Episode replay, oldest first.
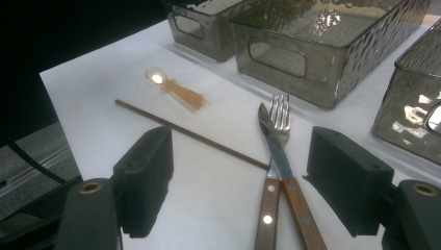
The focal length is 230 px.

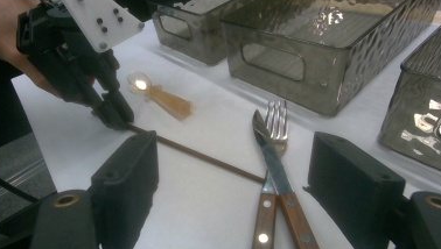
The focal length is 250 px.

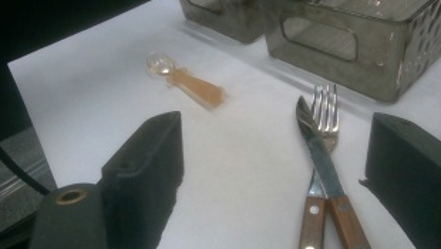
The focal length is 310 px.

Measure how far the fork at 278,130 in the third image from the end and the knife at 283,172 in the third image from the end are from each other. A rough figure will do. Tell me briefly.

They're about 6 centimeters apart.

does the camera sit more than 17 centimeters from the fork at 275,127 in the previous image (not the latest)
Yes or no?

Yes.

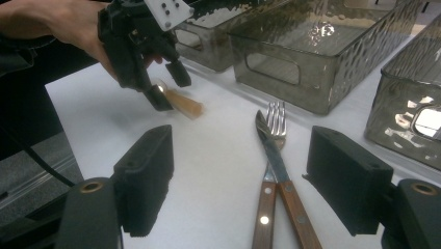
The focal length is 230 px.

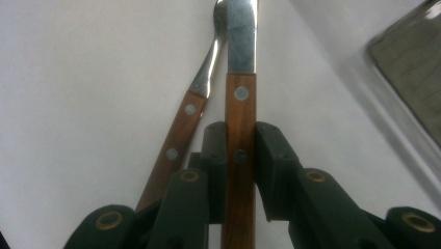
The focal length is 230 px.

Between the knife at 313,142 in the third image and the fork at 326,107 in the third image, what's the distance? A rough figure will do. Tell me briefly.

Roughly 5 centimeters.

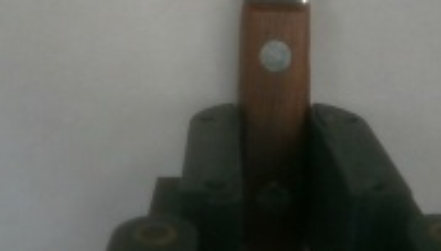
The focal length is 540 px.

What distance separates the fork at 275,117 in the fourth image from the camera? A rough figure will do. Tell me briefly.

Approximately 28 centimeters.

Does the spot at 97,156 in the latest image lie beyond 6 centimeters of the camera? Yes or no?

Yes.

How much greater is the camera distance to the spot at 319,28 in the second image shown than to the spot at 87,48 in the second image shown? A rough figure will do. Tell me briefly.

My estimate is 18 centimeters.

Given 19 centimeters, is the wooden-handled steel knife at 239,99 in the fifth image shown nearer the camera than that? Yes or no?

Yes.

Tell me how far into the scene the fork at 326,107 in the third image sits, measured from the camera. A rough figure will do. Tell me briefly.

It's about 26 centimeters away.

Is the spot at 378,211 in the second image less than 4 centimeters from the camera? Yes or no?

No.

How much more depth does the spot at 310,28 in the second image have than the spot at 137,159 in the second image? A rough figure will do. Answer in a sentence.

The spot at 310,28 in the second image is farther by 33 centimeters.

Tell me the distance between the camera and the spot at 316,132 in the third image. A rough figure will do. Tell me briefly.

Estimated at 24 centimeters.

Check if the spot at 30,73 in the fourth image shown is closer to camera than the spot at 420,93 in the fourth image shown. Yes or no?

No.

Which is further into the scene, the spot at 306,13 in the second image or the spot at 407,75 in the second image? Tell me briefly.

The spot at 306,13 in the second image.

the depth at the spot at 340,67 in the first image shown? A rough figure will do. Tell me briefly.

Roughly 21 centimeters from the viewpoint.

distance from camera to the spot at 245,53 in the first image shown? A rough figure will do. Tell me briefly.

Roughly 30 centimeters.

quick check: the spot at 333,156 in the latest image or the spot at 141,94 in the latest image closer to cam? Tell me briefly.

Looks like the spot at 333,156 in the latest image.

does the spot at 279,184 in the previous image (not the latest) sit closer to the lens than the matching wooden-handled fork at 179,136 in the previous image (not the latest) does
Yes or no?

Yes.

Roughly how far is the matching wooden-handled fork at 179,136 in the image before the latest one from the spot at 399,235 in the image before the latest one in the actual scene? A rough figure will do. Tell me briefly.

Straight line: 10 centimeters.

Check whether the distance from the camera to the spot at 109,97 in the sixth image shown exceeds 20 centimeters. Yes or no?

No.

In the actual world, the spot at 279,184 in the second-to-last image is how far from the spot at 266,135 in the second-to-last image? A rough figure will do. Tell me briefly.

Roughly 2 centimeters in a straight line.

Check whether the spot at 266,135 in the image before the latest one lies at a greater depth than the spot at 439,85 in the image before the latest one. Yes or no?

No.

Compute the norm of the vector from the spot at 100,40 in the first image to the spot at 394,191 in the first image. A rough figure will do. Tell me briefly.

Approximately 128 centimeters.

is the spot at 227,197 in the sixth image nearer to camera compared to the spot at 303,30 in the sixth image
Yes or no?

Yes.

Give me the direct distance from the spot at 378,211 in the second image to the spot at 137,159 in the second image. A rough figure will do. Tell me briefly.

I'd say 7 centimeters.

